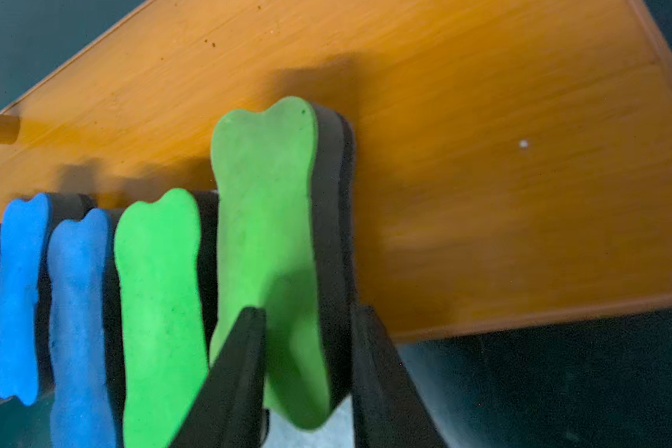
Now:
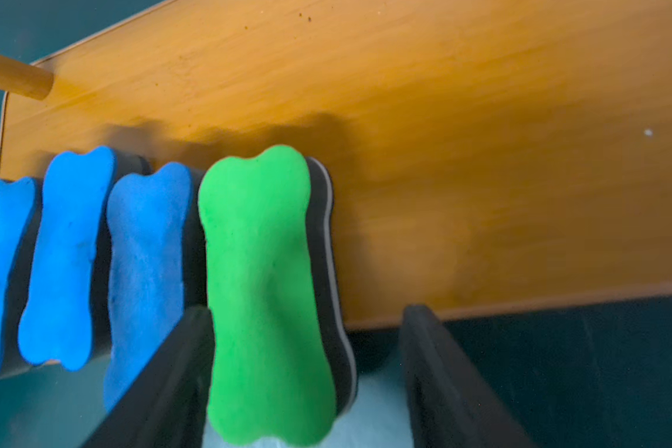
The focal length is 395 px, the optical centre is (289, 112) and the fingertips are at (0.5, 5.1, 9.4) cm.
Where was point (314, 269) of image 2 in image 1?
[204, 314]
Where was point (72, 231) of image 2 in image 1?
[21, 276]
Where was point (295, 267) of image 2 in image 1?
[189, 313]
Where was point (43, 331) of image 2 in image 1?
[6, 370]
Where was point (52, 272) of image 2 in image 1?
[9, 315]
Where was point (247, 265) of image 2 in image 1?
[152, 311]
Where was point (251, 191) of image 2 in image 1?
[154, 236]
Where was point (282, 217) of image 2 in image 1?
[179, 262]
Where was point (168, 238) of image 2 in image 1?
[92, 285]
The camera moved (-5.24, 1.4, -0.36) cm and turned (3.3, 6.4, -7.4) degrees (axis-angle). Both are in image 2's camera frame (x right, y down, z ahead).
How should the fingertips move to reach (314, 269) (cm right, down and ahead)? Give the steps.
Match in image 1: (204, 314)
Lens distortion: small
Corrected for the turn = (204, 314) rotated by (-3.3, -6.4, 7.4) degrees = (124, 335)
Disparity in x = 124 - 314 = -190 px
Pixels from centre = 124 - 289 = -165 px
Depth = (focal length · move right - pixels from centre · move ahead) / disparity = (395 · (-5.24) - (-165) · (-0.36)) / (-190) = (-2069.8 - 59.4) / (-190) = -2129.2 / (-190) = 11.2 cm
Right of the camera ≈ 0.7 cm
Down from the camera ≈ 4.1 cm
Offset = (right, down, depth) - fingertips = (0.7, 4.1, 11.2) - (0.5, 5.1, 9.4) = (0.2, -1.0, 1.8) cm
Between the fingers? no
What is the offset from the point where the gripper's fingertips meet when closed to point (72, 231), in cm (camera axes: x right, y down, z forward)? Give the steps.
Match in image 1: (21, 276)
Lens distortion: small
Corrected for the turn = (21, 276) rotated by (-3.3, -6.4, 7.4) degrees = (-81, 277)
Disparity in x = -81 - 72 = -153 px
Pixels from centre = -81 - 289 = -370 px
Depth = (focal length · move right - pixels from centre · move ahead) / disparity = (395 · (-5.24) - (-370) · (-0.36)) / (-153) = (-2069.8 - 133.2) / (-153) = -2203 / (-153) = 14.4 cm
Right of the camera ≈ -7.9 cm
Down from the camera ≈ 4.1 cm
Offset = (right, down, depth) - fingertips = (-7.9, 4.1, 14.4) - (0.5, 5.1, 9.4) = (-8.4, -1.0, 5.0) cm
Between the fingers? no
